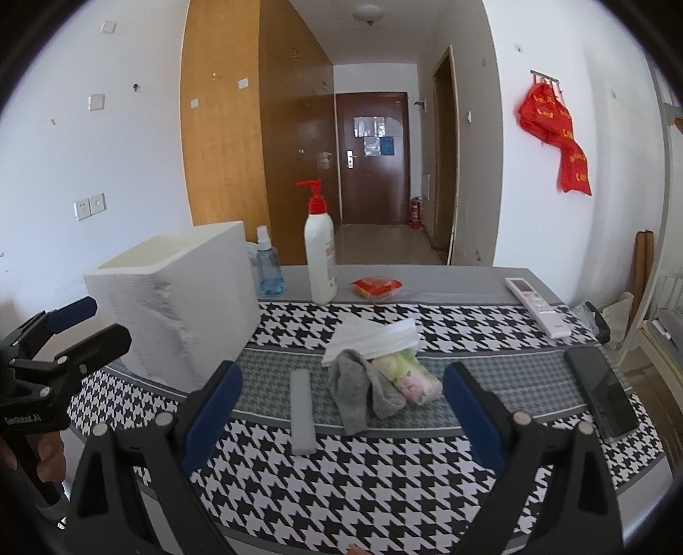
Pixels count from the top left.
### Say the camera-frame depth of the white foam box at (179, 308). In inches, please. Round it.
Roughly 8 inches.

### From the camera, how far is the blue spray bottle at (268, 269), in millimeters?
Roughly 456 millimeters.

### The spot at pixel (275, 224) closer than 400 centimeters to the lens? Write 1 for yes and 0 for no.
1

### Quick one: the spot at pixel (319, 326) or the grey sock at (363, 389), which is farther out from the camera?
The spot at pixel (319, 326).

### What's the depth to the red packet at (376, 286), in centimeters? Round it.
Roughly 43 centimeters.

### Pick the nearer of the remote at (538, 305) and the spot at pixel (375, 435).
The spot at pixel (375, 435).

